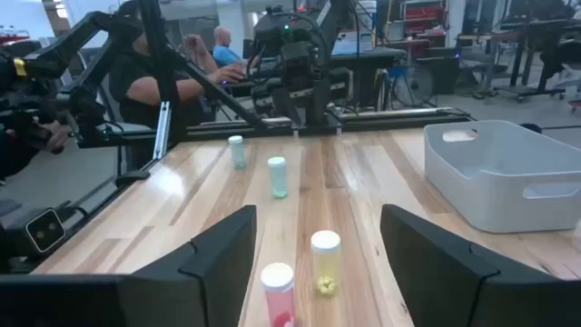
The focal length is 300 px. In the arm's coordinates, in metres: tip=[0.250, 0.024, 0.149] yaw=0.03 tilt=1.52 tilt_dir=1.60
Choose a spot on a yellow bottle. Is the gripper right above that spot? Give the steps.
Yellow bottle: at (324, 263)
Spot straight below the gripper: below the picture
Offset right in the picture ≈ 0.015 m
Offset up in the picture ≈ 0.121 m
Picture right, in the arm's axes = (cos(yaw), sin(yaw)) = (cos(0.03), sin(0.03)) = (1.000, 0.030)
Picture up, in the arm's axes = (-sin(yaw), cos(yaw)) = (-0.030, 1.000)
Move = offset right · picture right + offset up · picture up = 0.015 · (1.000, 0.030) + 0.121 · (-0.030, 1.000) = (0.011, 0.121) m
Target = tip + move = (0.250, 0.024) + (0.011, 0.121) = (0.261, 0.145) m
Distance to move = √(0.011² + 0.121²) = 0.121 m
Lined up (within 0.02 m)? 0.121 ≥ 0.02, so no
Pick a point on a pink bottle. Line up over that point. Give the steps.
Pink bottle: at (276, 291)
Spot straight below the gripper: below the picture
Offset right in the picture ≈ -0.027 m
Offset up in the picture ≈ 0.077 m
Picture right, in the arm's axes = (cos(yaw), sin(yaw)) = (cos(0.03), sin(0.03)) = (1.000, 0.030)
Picture up, in the arm's axes = (-sin(yaw), cos(yaw)) = (-0.030, 1.000)
Move = offset right · picture right + offset up · picture up = -0.027 · (1.000, 0.030) + 0.077 · (-0.030, 1.000) = (-0.029, 0.076) m
Target = tip + move = (0.250, 0.024) + (-0.029, 0.076) = (0.221, 0.100) m
Distance to move = √((-0.029)² + 0.076²) = 0.081 m
Lined up to begin with (within 0.02 m)? 0.081 ≥ 0.02, so no
